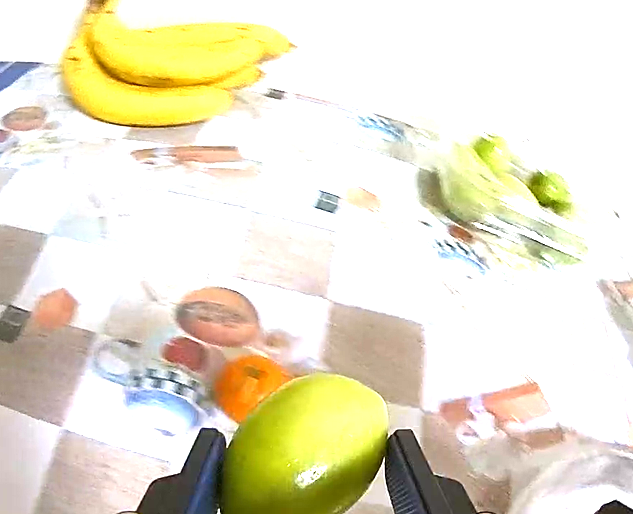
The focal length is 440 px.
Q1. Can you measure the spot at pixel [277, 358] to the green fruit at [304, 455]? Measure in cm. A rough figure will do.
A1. 16

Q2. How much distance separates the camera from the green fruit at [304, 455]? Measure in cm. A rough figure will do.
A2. 9

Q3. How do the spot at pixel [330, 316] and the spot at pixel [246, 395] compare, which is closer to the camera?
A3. spot at pixel [246, 395]

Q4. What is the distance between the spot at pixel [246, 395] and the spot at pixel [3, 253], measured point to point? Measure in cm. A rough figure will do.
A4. 21

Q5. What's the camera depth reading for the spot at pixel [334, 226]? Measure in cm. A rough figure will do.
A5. 33

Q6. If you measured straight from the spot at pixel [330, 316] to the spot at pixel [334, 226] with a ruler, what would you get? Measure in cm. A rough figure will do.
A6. 8

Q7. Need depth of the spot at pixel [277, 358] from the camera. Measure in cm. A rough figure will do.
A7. 25

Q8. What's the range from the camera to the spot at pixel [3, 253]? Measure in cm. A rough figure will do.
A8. 26

